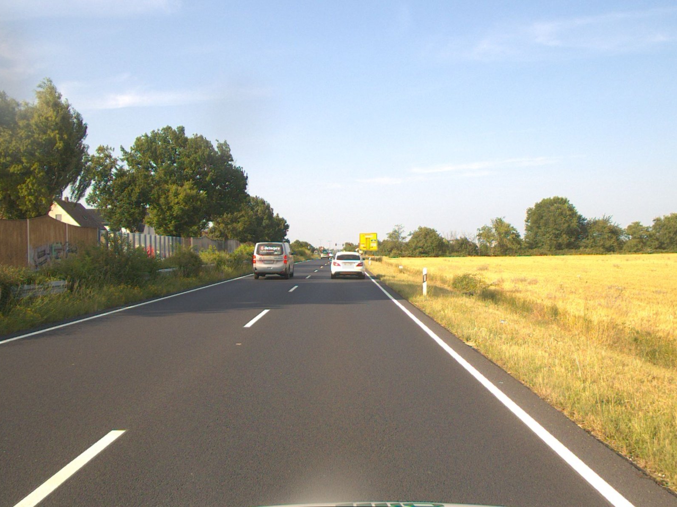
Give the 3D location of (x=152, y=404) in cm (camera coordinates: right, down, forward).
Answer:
(-188, 146, 697)

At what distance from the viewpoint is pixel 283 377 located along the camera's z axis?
841 cm

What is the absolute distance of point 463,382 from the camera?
8.13 m

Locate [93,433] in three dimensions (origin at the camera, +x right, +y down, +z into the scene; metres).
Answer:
(-2.06, 1.45, 5.80)

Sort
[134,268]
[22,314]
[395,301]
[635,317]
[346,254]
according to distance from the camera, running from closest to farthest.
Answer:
[22,314], [635,317], [395,301], [134,268], [346,254]

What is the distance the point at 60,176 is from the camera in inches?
2091

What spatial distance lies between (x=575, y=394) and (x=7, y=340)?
30.5ft

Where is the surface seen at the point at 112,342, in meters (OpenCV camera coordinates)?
(-3.74, 1.41, 11.41)

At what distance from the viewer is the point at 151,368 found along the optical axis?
9.06 meters

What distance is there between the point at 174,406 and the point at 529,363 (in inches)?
182

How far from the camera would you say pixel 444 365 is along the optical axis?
9335mm

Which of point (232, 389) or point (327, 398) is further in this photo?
point (232, 389)

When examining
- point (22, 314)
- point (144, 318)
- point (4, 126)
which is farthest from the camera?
point (4, 126)

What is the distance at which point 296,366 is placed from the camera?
369 inches

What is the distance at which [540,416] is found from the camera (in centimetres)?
648

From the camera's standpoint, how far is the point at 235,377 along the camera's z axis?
333 inches

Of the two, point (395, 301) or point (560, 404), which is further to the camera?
point (395, 301)

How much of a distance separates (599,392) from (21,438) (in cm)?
545

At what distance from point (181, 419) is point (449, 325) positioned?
29.5ft

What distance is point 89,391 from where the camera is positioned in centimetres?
756

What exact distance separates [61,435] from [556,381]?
205 inches

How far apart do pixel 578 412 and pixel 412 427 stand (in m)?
1.68

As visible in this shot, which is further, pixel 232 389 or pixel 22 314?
pixel 22 314
